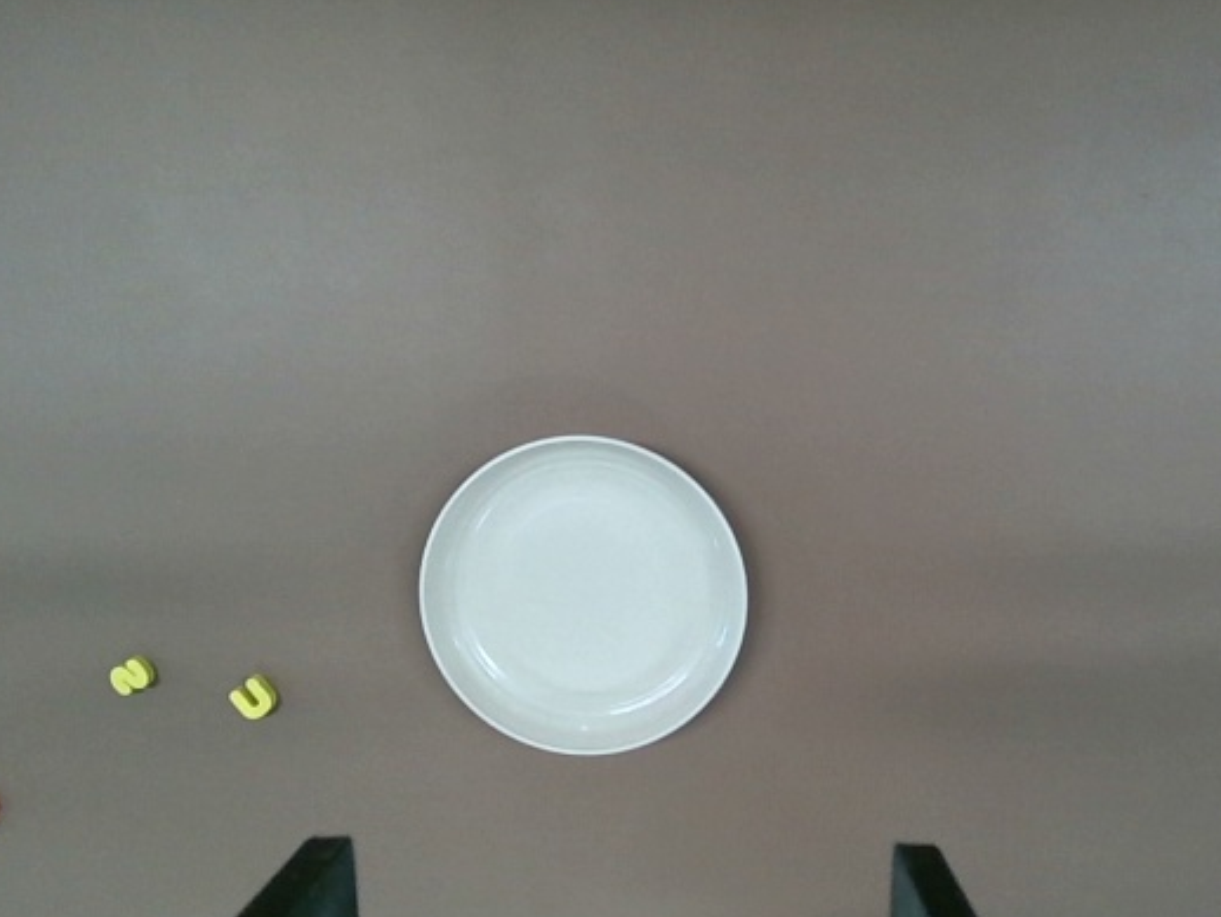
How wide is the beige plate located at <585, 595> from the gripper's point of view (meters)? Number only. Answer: 0.20
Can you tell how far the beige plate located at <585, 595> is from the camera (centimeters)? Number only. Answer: 57
